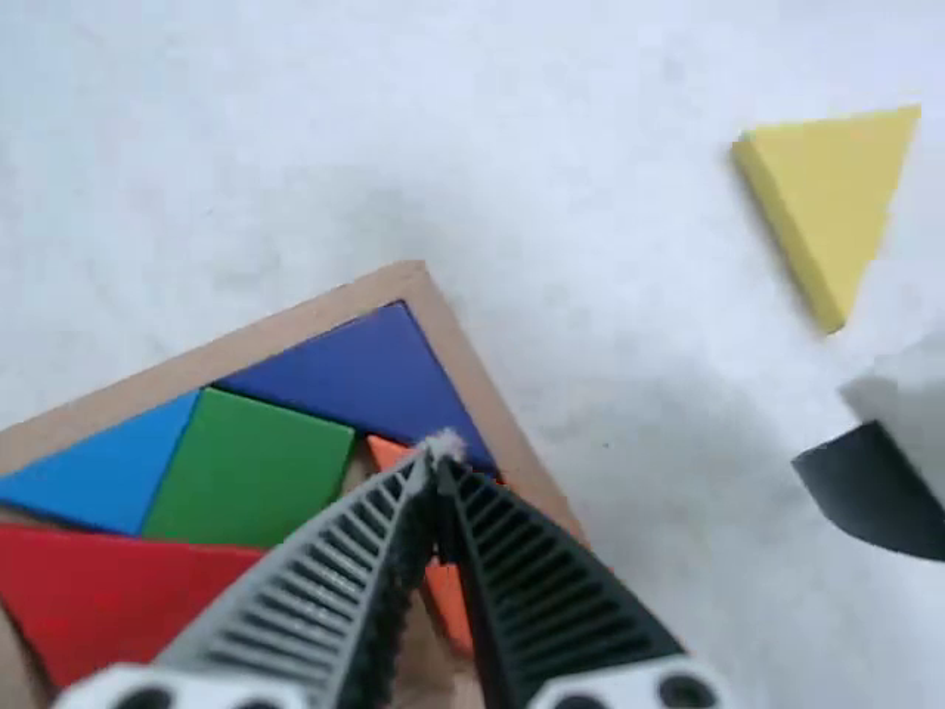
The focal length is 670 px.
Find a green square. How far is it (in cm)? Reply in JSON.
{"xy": [257, 466], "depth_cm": 14.7}
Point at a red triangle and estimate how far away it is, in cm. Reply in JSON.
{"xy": [96, 601], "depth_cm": 13.4}
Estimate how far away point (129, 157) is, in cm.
18.4
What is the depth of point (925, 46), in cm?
24.0
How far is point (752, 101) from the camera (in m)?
0.22
